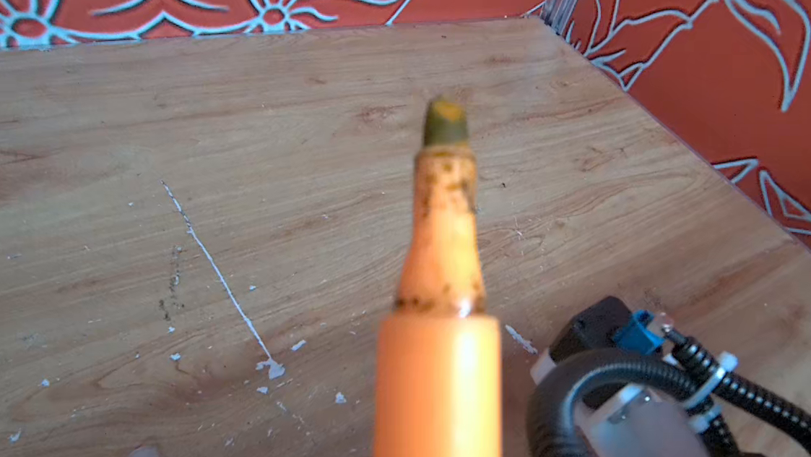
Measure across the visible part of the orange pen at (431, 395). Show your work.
Real size: about 1.4 cm
Edges: (375, 395), (501, 395)
Size in pixels = 501 - 375 = 126 px
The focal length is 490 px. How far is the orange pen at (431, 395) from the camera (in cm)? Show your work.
Distance = focal length * real size / size in pixels = 490 * 1.4 / 126 = 5.4 cm
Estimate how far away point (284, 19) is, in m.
0.576
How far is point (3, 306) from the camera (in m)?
0.287
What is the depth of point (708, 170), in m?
0.575
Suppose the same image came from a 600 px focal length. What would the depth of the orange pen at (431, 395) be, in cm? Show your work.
Distance = focal length * real size / size in pixels = 600 * 1.4 / 126 = 6.7 cm
